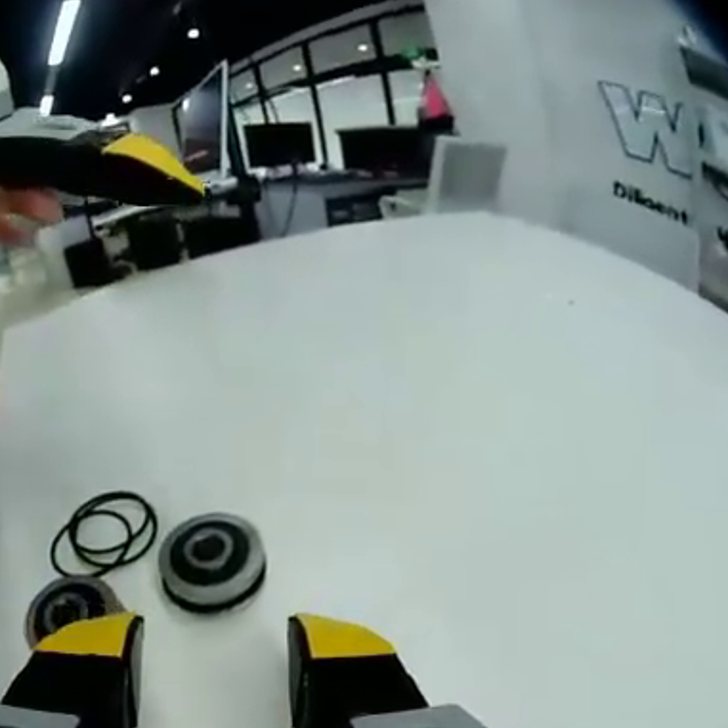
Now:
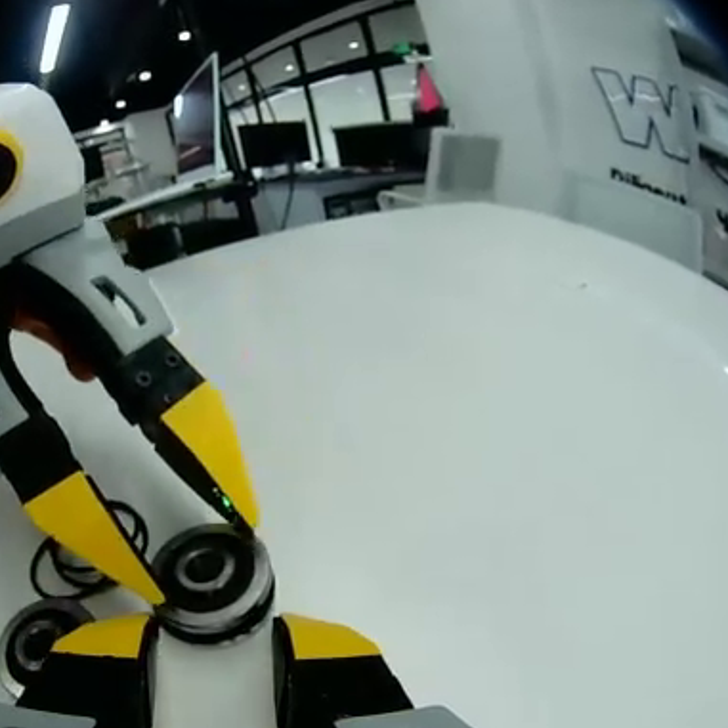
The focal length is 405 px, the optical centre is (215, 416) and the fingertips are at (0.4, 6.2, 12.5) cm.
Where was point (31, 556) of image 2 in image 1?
[52, 538]
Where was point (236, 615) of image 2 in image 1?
[236, 589]
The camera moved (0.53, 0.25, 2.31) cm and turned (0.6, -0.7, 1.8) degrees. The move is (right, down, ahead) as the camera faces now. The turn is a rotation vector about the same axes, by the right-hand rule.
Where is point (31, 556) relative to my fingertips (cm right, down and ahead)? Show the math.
Same point in image 1: (52, 538)
Lens distortion: too large to triangulate
Depth by eye ≈ 16.6 cm
Right of the camera ≈ -8.5 cm
Down from the camera ≈ 6.5 cm
From the fingertips = (right, down, depth) - fingertips = (-8.5, 6.5, 16.6) - (0.4, 6.2, 12.5) = (-8.9, 0.3, 4.1) cm
Between the fingers? no
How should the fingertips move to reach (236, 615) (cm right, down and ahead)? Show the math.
Same point in image 1: (236, 589)
Lens distortion: too large to triangulate
Depth by eye ≈ 11.0 cm
Right of the camera ≈ 0.6 cm
Down from the camera ≈ 5.9 cm
From the fingertips = (right, down, depth) - fingertips = (0.6, 5.9, 11.0) - (0.4, 6.2, 12.5) = (0.2, -0.3, -1.5) cm
Between the fingers? yes
